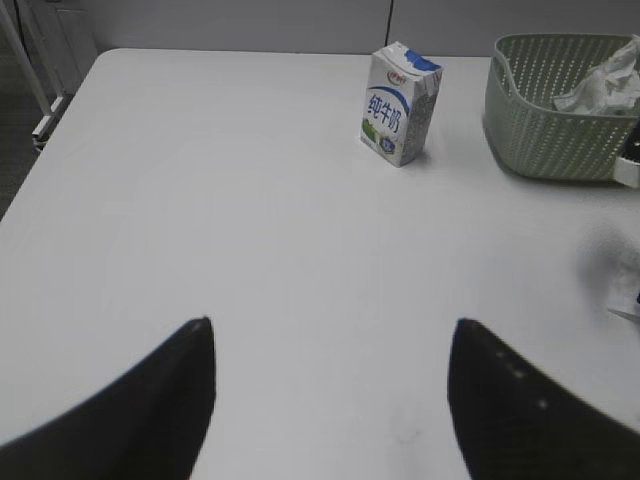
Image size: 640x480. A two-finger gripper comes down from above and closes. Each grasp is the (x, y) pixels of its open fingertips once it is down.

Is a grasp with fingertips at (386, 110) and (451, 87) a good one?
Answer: Yes

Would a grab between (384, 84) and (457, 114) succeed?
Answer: No

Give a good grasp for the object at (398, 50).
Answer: [[359, 79], [446, 94]]

